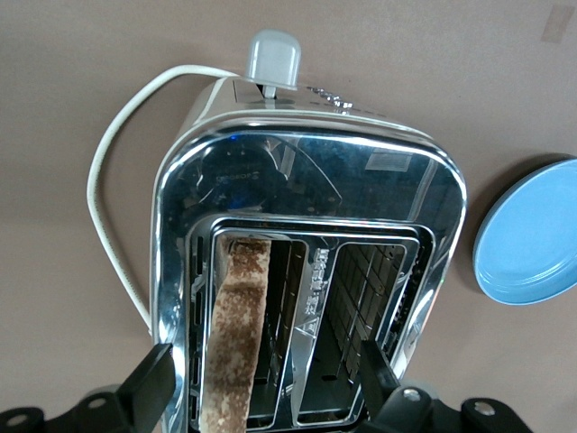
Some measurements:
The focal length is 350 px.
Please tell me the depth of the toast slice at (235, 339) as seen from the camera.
0.132 m.
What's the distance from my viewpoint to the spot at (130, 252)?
0.345 m.
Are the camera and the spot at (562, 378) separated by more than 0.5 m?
Yes.
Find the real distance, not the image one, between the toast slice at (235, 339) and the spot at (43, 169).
0.266 m.
